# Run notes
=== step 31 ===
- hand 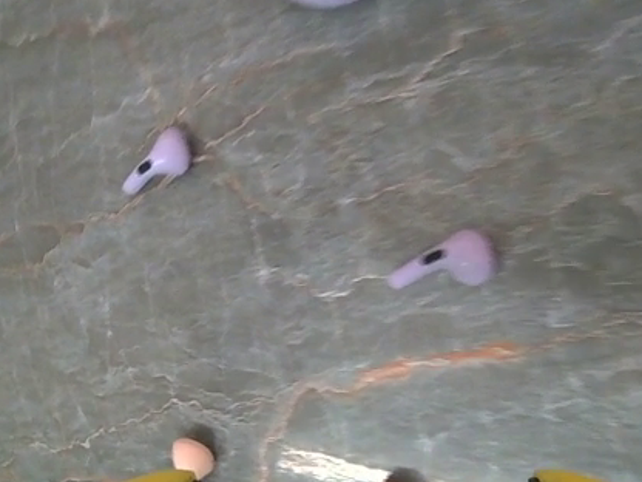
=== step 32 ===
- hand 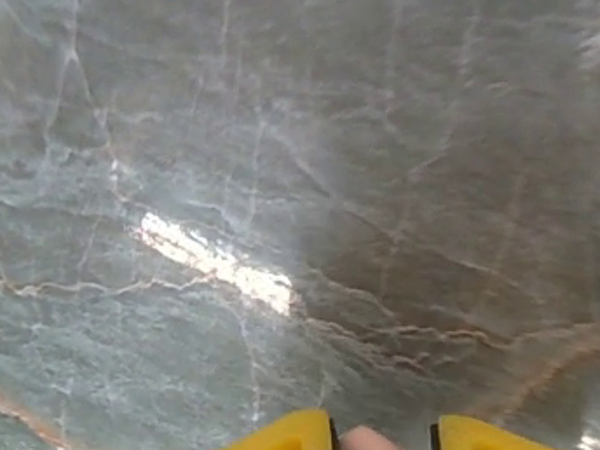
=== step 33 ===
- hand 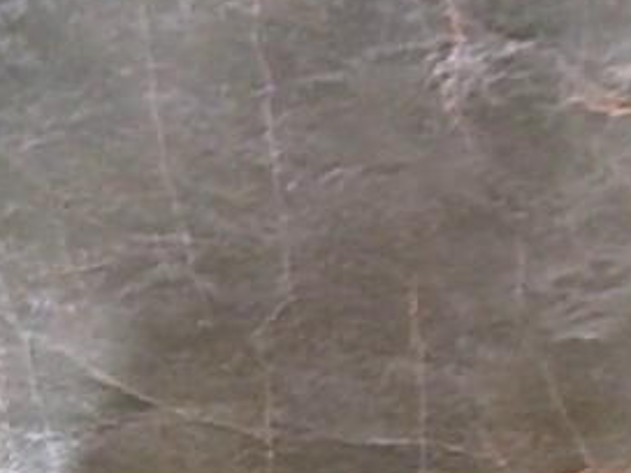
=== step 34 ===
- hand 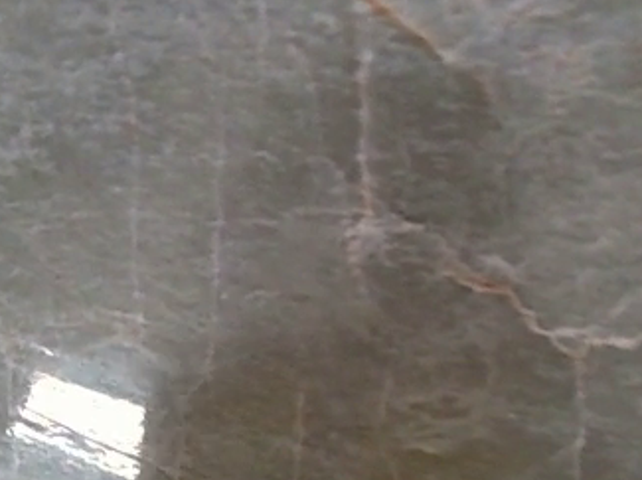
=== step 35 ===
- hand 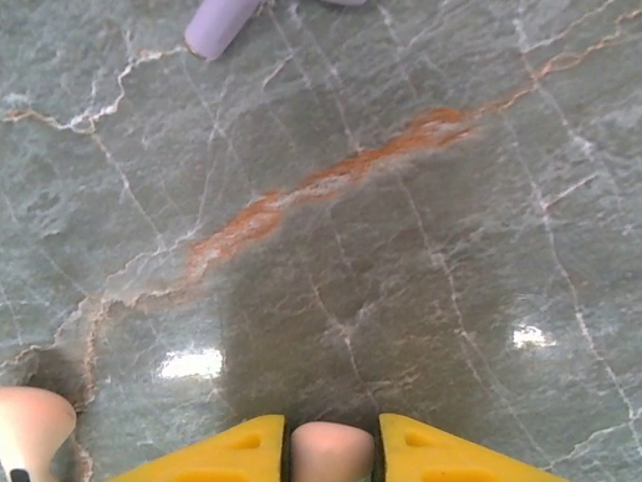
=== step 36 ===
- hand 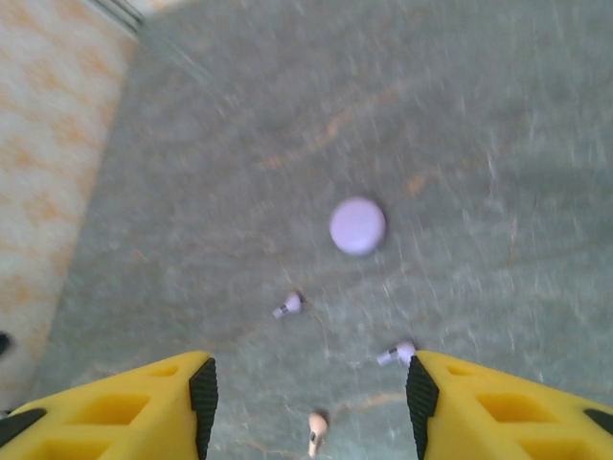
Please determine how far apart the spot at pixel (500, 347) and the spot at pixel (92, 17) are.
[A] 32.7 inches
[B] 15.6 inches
A
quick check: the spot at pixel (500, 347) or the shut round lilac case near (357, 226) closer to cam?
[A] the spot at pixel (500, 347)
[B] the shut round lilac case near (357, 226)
A
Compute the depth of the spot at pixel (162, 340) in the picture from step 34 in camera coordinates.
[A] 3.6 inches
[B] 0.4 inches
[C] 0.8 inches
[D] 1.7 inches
A
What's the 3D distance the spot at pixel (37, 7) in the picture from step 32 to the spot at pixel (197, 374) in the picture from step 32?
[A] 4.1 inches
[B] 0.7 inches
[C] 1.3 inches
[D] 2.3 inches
D
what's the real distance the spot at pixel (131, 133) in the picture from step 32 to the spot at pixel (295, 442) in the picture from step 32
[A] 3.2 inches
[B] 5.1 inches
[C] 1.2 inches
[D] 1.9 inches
D
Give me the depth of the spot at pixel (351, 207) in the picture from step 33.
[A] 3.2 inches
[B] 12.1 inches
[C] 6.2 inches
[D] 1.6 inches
A
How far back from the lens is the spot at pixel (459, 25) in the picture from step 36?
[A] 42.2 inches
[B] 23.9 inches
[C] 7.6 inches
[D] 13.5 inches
D
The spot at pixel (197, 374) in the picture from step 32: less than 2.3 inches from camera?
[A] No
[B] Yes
A
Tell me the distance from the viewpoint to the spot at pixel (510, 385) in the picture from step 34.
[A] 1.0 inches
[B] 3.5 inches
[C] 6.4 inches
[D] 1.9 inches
B
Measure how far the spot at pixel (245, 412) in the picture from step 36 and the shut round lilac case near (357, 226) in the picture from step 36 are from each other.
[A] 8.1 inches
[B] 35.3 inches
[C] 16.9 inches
A
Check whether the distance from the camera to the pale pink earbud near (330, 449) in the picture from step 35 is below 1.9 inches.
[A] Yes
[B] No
B
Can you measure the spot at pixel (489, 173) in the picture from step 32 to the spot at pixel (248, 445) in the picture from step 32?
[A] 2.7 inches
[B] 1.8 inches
B
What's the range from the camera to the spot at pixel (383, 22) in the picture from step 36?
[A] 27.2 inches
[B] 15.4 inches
B
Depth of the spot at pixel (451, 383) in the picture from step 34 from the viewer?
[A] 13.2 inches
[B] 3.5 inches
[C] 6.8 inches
B
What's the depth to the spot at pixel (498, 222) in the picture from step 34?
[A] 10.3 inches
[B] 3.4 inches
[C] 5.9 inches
B
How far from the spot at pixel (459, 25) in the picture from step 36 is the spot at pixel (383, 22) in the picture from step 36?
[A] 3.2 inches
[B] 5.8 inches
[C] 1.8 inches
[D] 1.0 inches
A
